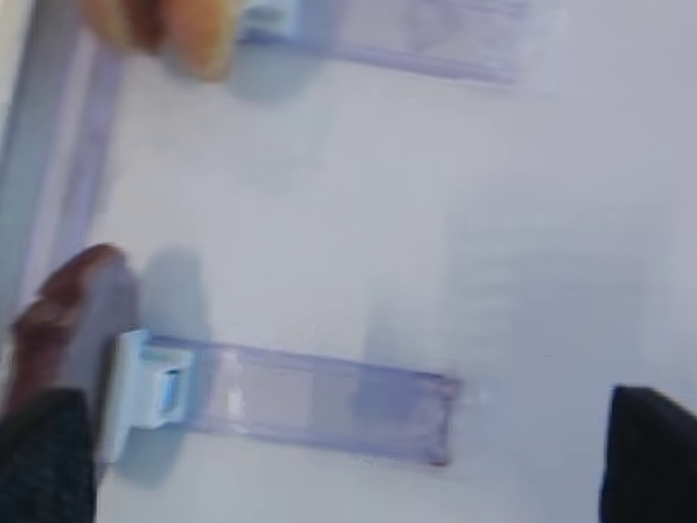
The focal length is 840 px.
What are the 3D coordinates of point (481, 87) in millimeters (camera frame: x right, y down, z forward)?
(52, -68, 329)

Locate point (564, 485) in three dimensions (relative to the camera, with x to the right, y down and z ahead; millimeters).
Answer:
(82, 85, 321)

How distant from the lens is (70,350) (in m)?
0.231

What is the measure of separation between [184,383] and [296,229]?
0.072m

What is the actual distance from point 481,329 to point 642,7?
0.140 m

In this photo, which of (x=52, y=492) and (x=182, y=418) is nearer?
(x=52, y=492)

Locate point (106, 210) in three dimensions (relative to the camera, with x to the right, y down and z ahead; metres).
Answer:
(-0.093, -0.020, 0.326)

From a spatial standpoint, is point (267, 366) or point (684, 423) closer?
point (684, 423)

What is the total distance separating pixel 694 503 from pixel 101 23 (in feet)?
0.743

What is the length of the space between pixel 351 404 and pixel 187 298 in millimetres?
75

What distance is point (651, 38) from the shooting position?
33.1 cm

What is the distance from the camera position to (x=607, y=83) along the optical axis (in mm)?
330

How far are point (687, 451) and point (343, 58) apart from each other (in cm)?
25.6

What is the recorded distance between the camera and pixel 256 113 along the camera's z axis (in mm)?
328

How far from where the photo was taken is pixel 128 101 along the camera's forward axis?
328mm

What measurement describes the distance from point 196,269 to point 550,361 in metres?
0.141

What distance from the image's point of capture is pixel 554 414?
1.059ft

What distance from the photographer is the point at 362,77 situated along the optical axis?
1.079 ft

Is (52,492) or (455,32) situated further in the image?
(455,32)

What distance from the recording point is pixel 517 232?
32.7 centimetres

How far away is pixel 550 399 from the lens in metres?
0.323
